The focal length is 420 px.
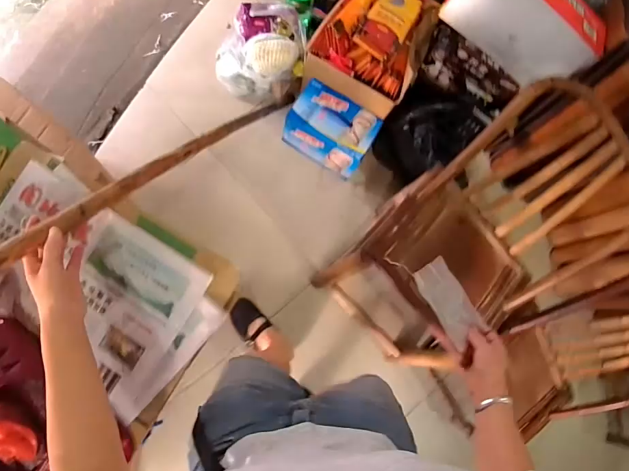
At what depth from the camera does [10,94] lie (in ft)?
2.70

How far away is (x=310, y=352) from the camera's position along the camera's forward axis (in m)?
1.28

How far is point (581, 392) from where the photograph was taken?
1415mm

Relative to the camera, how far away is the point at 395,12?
105.1cm

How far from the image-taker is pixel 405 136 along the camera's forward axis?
1266 mm

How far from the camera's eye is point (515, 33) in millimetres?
1043

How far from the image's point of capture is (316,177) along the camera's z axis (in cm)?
145.1

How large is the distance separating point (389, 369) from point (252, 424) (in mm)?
897

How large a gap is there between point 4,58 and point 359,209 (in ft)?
6.62

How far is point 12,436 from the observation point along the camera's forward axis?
0.43 meters

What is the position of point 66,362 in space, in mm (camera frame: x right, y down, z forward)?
(-249, 134, 364)

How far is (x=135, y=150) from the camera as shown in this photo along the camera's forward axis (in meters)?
1.34

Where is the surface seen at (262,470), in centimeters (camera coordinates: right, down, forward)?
(-3.0, 17.6, 27.8)

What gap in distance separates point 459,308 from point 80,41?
1687 mm

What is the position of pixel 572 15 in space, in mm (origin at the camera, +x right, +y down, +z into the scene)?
(723, -557, 848)
